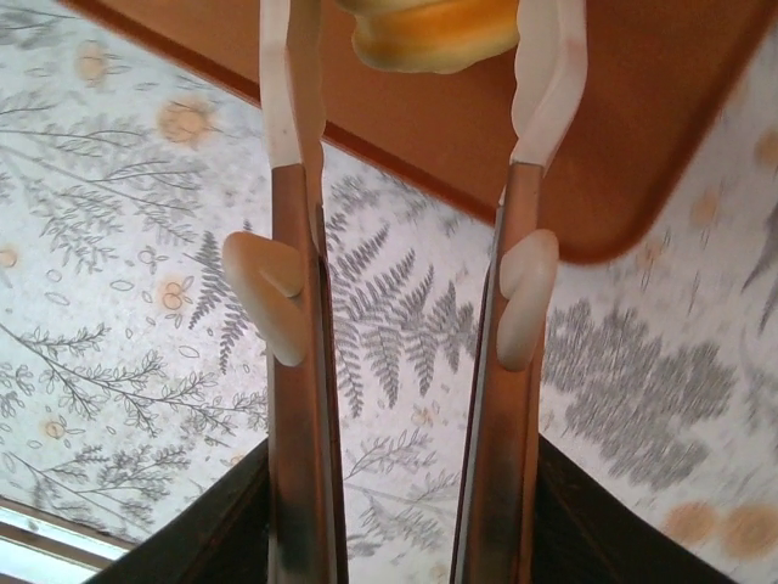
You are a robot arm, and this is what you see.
which way from the jaws is the croissant at [441, 37] in the image, right or left?

right

Seen from the wrist camera, is moving the brown tray at [669, 60] toward the croissant at [441, 37] a move to the right or to the left?

left

Gripper should approach the brown tray at [669, 60]. Up or down in the image?

up

If the brown tray at [669, 60] is the reference, is the croissant at [441, 37] farther from the camera or closer?

closer

